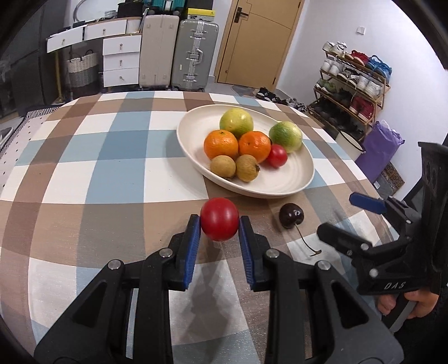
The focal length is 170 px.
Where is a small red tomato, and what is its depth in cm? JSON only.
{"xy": [219, 223], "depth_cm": 11.7}
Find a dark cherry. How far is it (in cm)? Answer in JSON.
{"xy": [291, 215], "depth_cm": 18.0}
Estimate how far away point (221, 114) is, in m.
0.321
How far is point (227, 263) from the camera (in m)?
0.148
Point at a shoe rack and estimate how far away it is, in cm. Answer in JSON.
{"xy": [352, 84], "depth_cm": 104.1}
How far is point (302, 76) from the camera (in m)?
1.979
